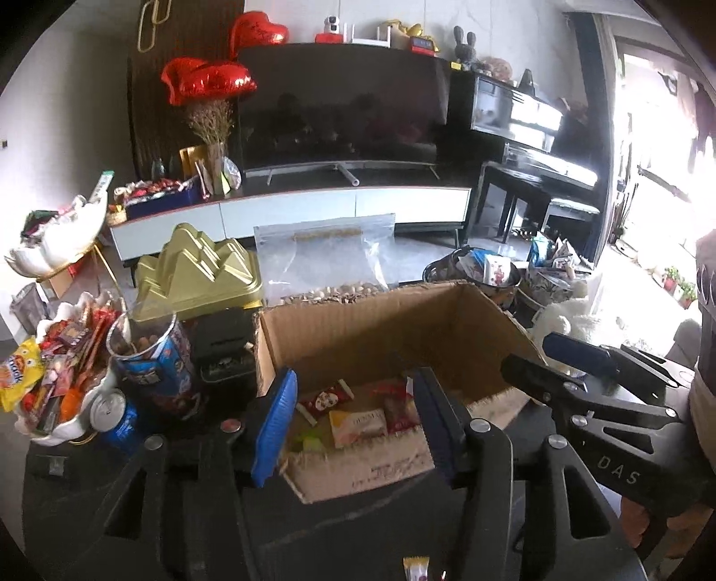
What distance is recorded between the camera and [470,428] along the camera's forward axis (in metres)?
0.07

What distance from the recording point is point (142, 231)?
1.01m

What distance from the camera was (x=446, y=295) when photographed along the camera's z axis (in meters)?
0.30

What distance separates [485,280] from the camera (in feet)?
1.48

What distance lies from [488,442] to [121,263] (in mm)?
1900

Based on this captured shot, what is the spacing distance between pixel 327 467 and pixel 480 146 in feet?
5.30

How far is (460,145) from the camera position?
1.38 meters

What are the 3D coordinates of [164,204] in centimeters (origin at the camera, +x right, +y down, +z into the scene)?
(-90.1, -46.8, 100.8)

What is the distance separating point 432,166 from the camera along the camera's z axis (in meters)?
1.53

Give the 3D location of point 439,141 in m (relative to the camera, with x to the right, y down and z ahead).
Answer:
(0.527, -1.006, 1.436)

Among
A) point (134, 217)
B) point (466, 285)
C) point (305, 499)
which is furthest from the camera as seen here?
point (134, 217)

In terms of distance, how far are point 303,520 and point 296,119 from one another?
155.3 cm

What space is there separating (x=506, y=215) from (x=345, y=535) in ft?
6.62

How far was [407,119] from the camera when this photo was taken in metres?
1.31

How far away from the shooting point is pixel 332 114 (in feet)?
3.96

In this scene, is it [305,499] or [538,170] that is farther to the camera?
[538,170]

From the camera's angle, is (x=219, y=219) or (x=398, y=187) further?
(x=398, y=187)

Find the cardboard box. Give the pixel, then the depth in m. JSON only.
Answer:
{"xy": [452, 322], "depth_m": 0.334}
